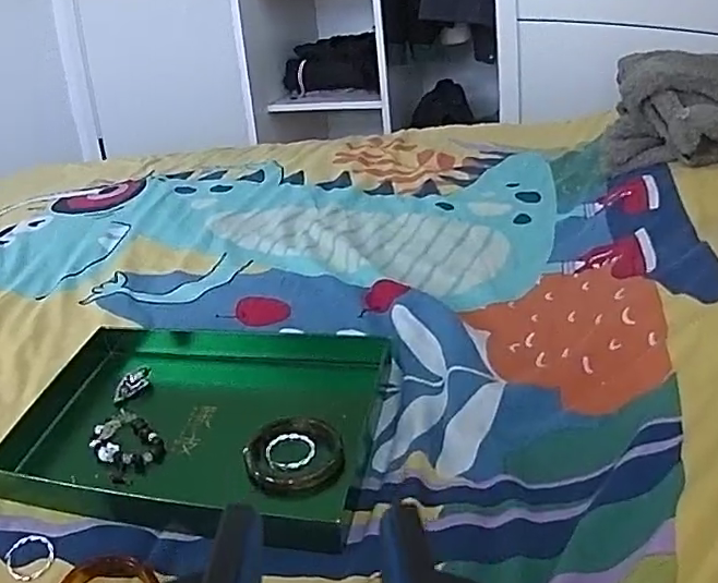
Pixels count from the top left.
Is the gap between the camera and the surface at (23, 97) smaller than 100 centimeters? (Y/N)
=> N
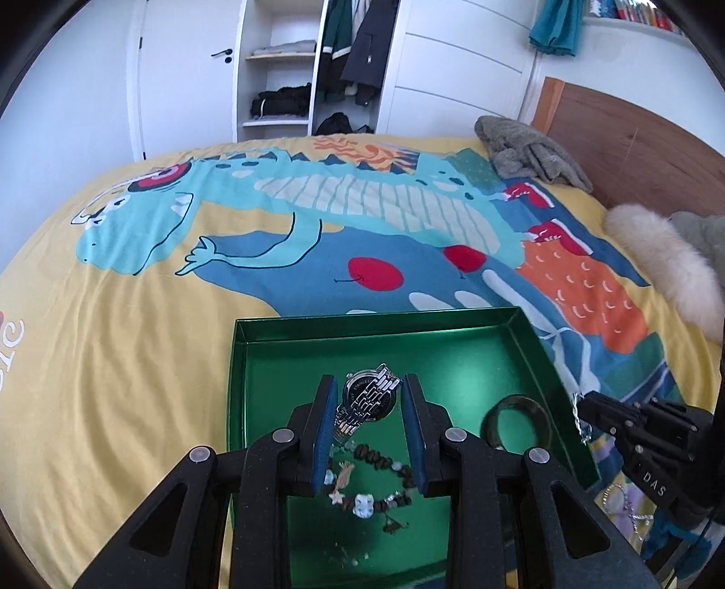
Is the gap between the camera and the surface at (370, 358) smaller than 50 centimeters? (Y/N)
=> Y
